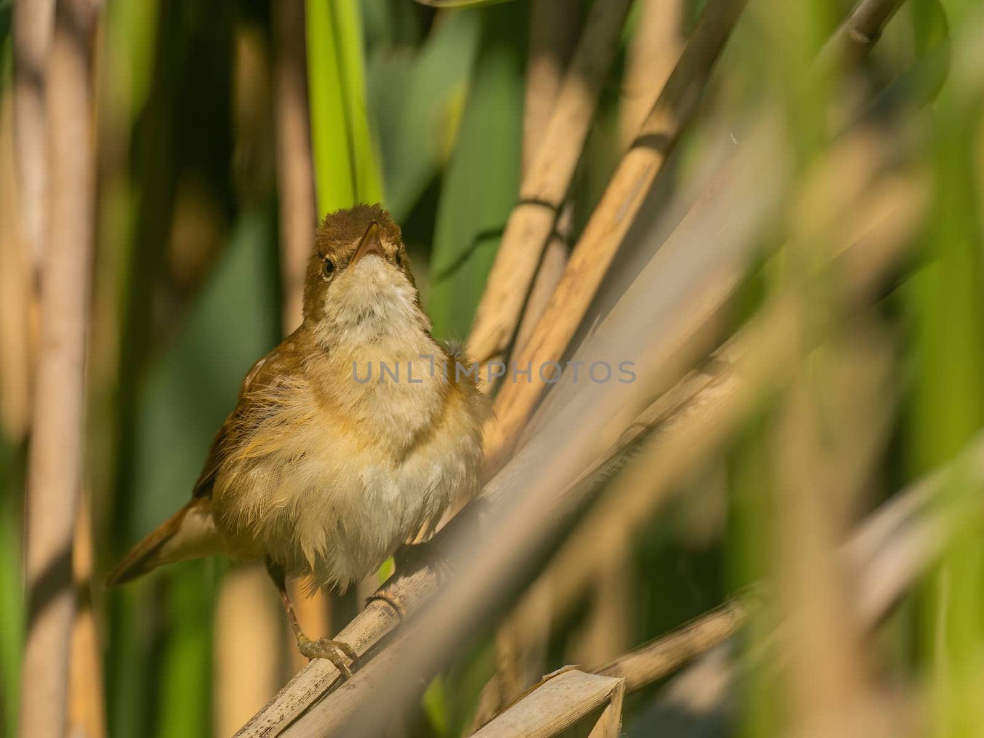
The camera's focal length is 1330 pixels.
Input: How far away from the viewer does the small brown bird sit? Answer in a sentence.
Output: In this image, the depth of the small brown bird is roughly 24.8 centimetres.
Input: The small brown bird: how wide? Answer in a sentence.
Output: Side to side, the width of the small brown bird is about 4.7 centimetres.
